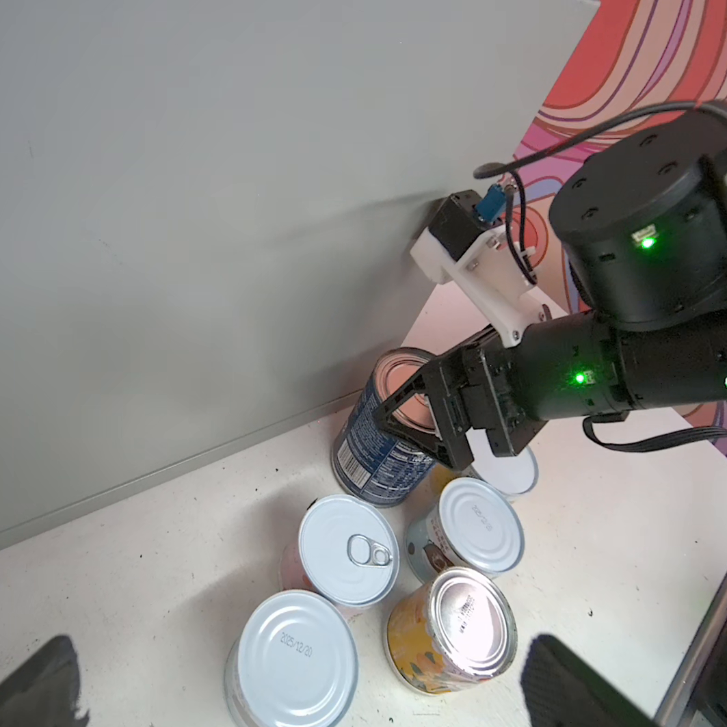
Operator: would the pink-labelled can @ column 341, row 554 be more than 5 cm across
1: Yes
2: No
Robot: 1
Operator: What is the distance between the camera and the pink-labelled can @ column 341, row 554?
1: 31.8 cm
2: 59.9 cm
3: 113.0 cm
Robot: 1
